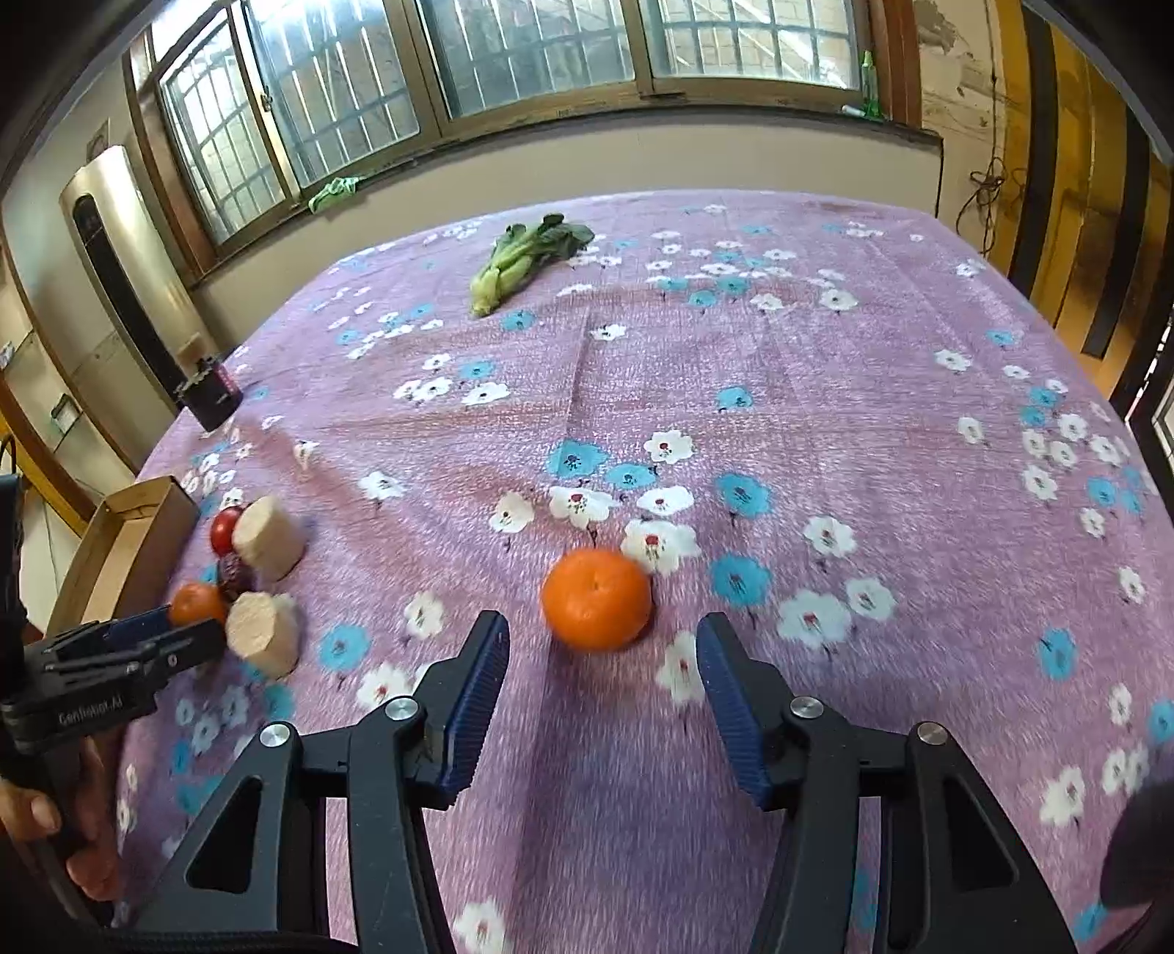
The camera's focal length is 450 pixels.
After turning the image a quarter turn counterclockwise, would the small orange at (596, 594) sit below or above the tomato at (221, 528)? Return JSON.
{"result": "above"}
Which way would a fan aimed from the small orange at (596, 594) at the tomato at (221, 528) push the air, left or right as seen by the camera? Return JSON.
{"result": "left"}
